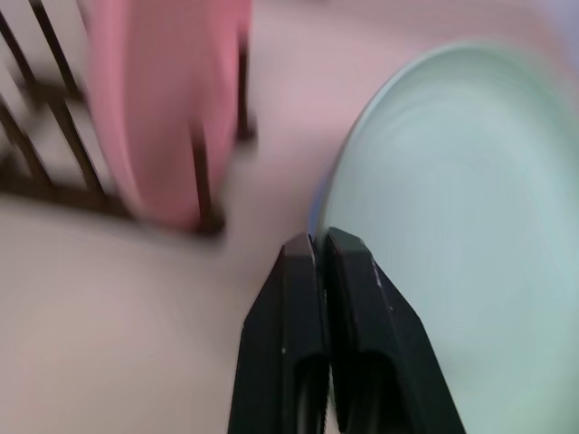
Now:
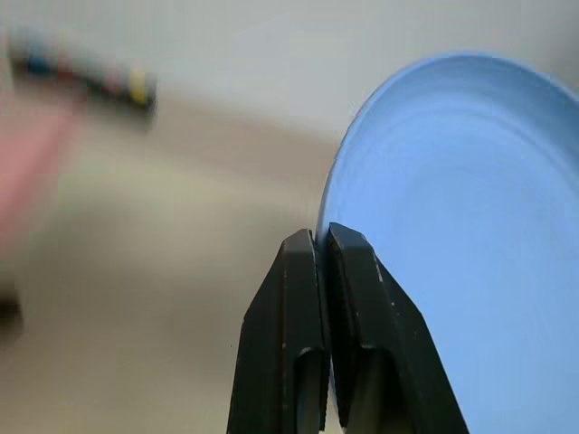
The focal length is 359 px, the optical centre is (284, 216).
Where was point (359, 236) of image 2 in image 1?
on the gripper
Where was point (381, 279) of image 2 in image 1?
on the gripper
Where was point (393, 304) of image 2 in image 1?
on the gripper
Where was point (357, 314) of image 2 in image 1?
on the gripper
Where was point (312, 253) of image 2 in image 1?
on the gripper
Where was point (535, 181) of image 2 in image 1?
out of view
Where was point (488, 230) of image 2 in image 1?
out of view
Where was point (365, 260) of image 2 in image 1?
on the gripper
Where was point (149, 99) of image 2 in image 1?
out of view
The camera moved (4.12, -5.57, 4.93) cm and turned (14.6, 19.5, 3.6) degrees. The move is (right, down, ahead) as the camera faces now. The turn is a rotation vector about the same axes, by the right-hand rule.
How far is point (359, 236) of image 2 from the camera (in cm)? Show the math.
In image 1: it moves with the camera, so can't triangulate
Depth ≈ 8.5 cm
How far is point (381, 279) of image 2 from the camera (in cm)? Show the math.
In image 1: it moves with the camera, so can't triangulate
Depth ≈ 7.1 cm
